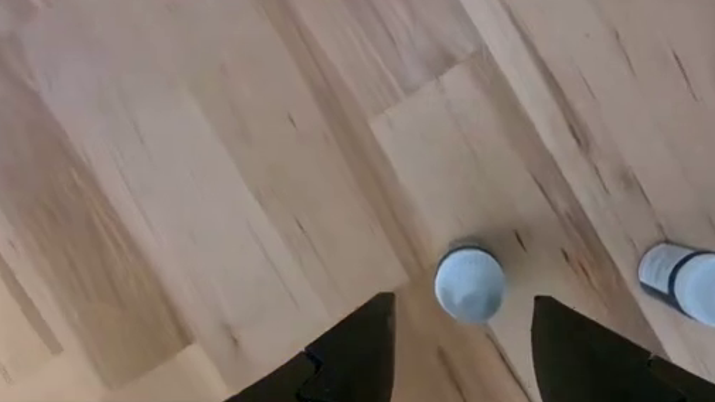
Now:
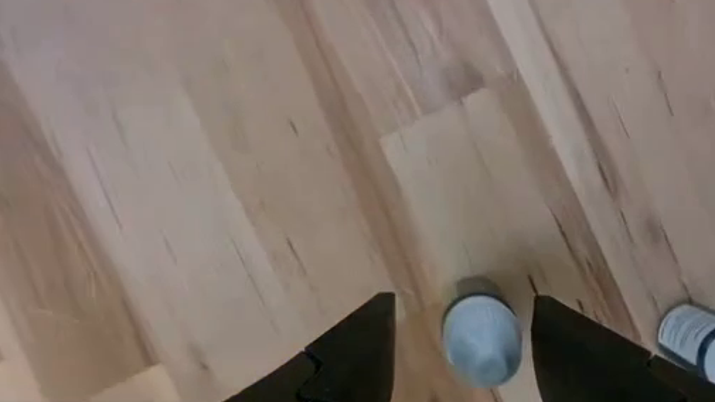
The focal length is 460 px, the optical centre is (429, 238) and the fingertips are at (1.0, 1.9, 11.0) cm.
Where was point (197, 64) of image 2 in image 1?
[200, 70]
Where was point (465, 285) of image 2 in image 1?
[456, 243]
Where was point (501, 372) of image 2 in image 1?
[488, 307]
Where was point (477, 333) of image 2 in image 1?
[466, 278]
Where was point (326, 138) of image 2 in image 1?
[322, 127]
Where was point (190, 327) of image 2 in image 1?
[220, 306]
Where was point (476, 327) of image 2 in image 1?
[464, 274]
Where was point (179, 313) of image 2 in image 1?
[208, 296]
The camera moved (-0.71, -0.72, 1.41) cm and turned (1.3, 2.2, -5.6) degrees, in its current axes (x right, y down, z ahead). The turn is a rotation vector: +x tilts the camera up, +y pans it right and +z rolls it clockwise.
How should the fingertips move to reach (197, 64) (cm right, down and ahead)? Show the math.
In image 1: (200, 70)
Lens distortion: small
With the camera's turn undone = (200, 70) rotated by (-1.3, -2.2, 5.6) degrees = (197, 56)
Shift in y = 56 − 64 = -8 px, too small to triangulate
Estimated depth ≈ 13.0 cm
Right of the camera = (x − centre x) × depth ÷ focal length = (197 − 429) × 13.0 ÷ 460 = -6.6 cm
Down from the camera = (y − centre y) × depth ÷ focal length = (64 − 238) × 13.0 ÷ 460 = -4.9 cm
Offset = (right, down, depth) − fingertips = (-6.6, -4.9, 13.0) − (1.0, 1.9, 11.0) = (-7.6, -6.8, 2.0) cm
If I closed now, would that point be between the fingertips? no
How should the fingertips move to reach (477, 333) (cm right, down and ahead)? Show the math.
In image 1: (466, 278)
Lens distortion: small
With the camera's turn undone = (466, 278) rotated by (-1.3, -2.2, 5.6) degrees = (444, 291)
Shift in y = 291 − 333 = -42 px
Pixels from centre = 291 − 238 = 53 px
Depth = (focal length × move down − pixels from centre × move ahead) ÷ shift = (460 × (-0.72) − 53 × 1.41) ÷ (-42) = (-331.2 − 74.73) ÷ (-42) = -405.93 ÷ (-42) = 9.7 cm
Right of the camera = (x − centre x) × depth ÷ focal length = (477 − 429) × 9.7 ÷ 460 = 1.0 cm
Down from the camera = (y − centre y) × depth ÷ focal length = (333 − 238) × 9.7 ÷ 460 = 2.0 cm
Offset = (right, down, depth) − fingertips = (1.0, 2.0, 9.7) − (1.0, 1.9, 11.0) = (0.0, 0.1, -1.3) cm
If I closed now, would that point be between the fingertips? yes
